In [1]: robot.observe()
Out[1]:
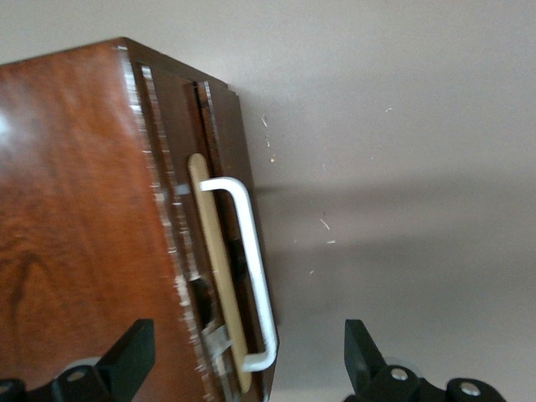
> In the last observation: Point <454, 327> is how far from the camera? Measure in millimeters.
407
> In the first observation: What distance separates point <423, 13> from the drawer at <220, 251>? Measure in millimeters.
315
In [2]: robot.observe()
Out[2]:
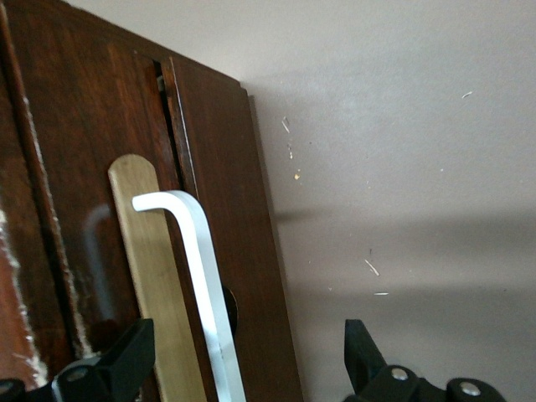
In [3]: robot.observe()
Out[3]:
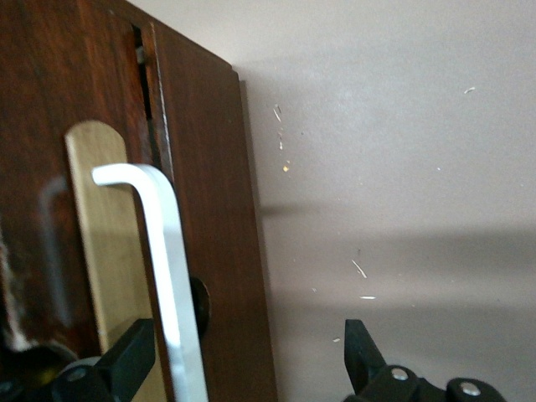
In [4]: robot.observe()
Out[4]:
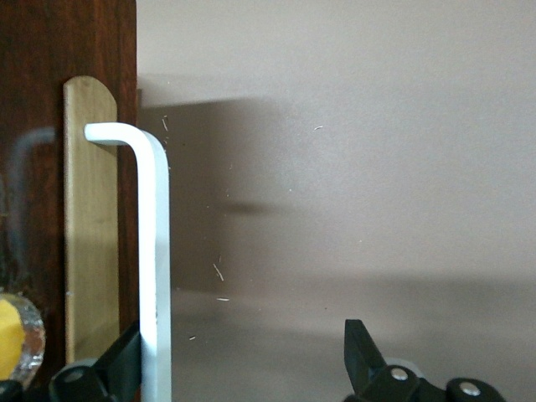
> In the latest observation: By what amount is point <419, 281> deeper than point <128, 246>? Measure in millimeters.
80
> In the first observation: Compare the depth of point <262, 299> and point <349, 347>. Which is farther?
point <262, 299>
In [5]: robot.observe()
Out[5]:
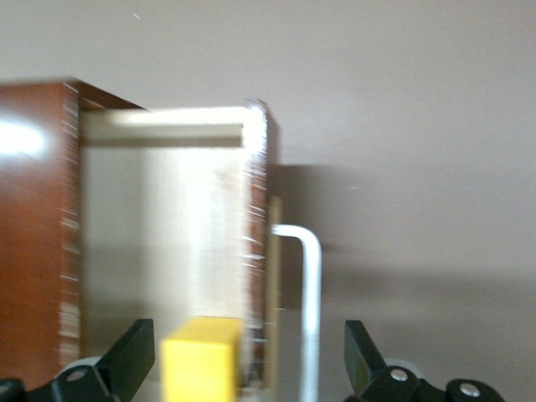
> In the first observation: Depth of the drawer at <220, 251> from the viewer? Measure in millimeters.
244
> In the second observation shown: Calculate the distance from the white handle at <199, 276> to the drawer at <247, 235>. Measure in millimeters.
101
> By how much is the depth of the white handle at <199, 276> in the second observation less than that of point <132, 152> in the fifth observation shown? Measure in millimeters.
112
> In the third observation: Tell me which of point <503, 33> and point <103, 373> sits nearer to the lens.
point <103, 373>
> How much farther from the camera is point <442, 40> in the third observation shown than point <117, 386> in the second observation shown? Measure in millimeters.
101
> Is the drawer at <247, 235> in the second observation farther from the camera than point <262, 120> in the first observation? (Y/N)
N
